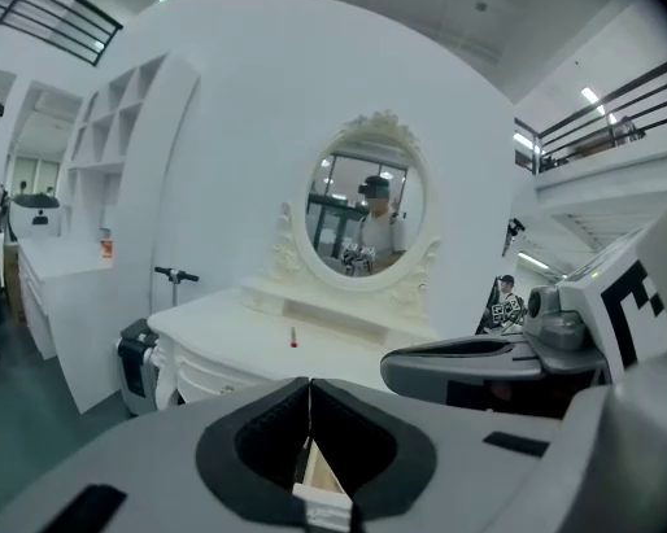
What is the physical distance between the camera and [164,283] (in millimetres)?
826

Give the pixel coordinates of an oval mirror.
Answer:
[367,219]

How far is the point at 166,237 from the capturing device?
80.9cm

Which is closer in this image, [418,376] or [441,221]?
[418,376]

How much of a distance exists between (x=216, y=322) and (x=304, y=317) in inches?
13.13

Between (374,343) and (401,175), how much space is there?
64.2cm

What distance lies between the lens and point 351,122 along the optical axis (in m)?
0.673

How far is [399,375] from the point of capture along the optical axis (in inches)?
4.65

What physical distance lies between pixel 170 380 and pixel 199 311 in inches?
9.13

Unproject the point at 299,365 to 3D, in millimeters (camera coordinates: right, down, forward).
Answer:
(-77, 234, 424)

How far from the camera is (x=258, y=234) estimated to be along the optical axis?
76.7 cm

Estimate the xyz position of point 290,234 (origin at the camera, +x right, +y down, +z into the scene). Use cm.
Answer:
(-16.6, -12.7, 74.1)

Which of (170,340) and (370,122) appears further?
(370,122)

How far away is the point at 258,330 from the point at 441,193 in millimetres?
821

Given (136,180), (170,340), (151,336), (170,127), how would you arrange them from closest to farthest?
(170,340) → (151,336) → (136,180) → (170,127)

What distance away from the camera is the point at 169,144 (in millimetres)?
732

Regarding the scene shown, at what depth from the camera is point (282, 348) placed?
0.476m

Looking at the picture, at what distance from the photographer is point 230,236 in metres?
0.778
